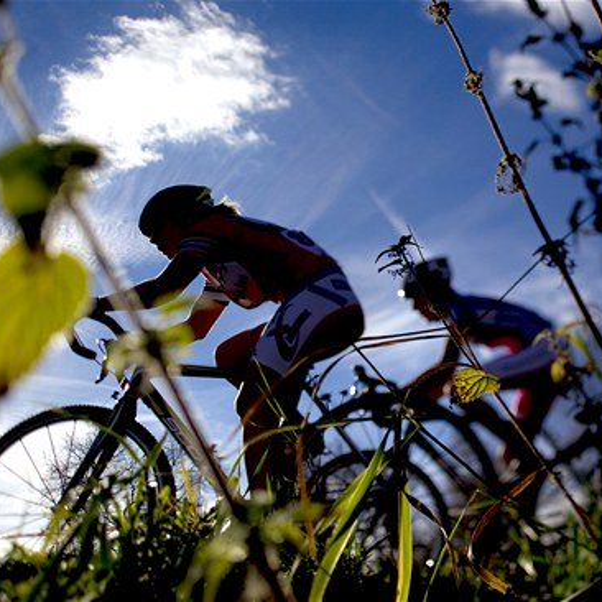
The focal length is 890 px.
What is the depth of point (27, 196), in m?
1.105
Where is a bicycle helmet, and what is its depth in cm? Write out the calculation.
Location: (171, 206)
Edges: (140, 222), (208, 188)
Size in the image = √((208 - 140)² + (222 - 188)²) = 76 px
Real size ≈ 31.5 cm
Distance from the camera = focal length · real size / size in the image = 890 · 31.5 / 76 = 368.9 cm
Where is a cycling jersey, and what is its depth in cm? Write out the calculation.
Location: (270, 278)
Edges: (196, 222), (321, 323)
Size in the image = √((321 - 196)² + (323 - 222)²) = 161 px
Real size ≈ 61.0 cm
Distance from the camera = focal length · real size / size in the image = 890 · 61.0 / 161 = 337.2 cm
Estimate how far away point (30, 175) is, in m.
1.110
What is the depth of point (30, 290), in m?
1.118
